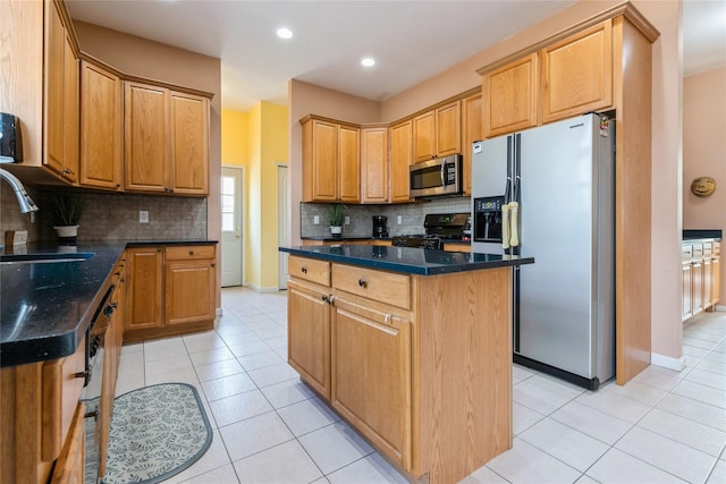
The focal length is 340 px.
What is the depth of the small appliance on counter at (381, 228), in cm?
514.1
